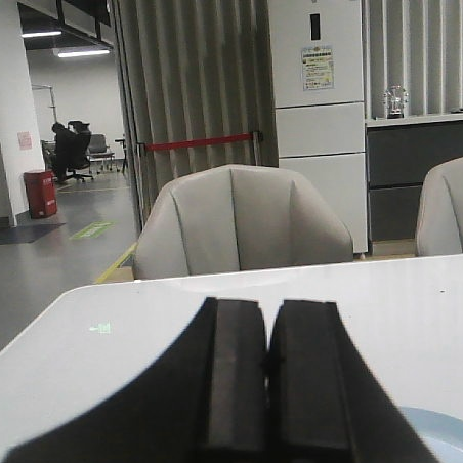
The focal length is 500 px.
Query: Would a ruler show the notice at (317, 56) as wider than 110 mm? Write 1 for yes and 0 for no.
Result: 1
